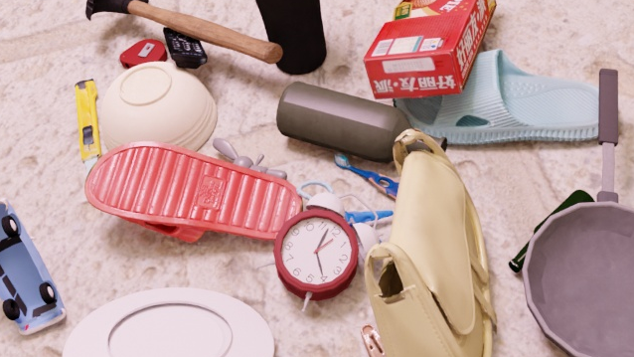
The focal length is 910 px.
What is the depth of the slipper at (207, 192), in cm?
106.2
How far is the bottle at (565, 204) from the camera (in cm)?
100.2
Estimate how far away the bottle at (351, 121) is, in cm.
110.0
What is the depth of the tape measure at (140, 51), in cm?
126.0
